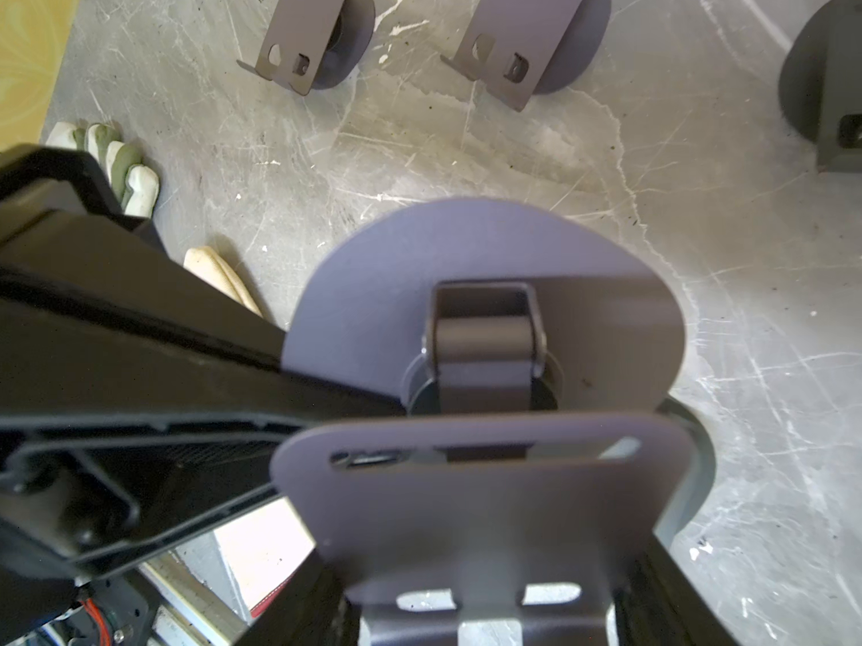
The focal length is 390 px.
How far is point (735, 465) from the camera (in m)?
0.211
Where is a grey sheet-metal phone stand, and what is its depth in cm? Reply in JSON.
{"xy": [322, 20], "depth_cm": 27.4}
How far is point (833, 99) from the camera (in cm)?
19.1
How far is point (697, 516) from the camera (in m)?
0.215
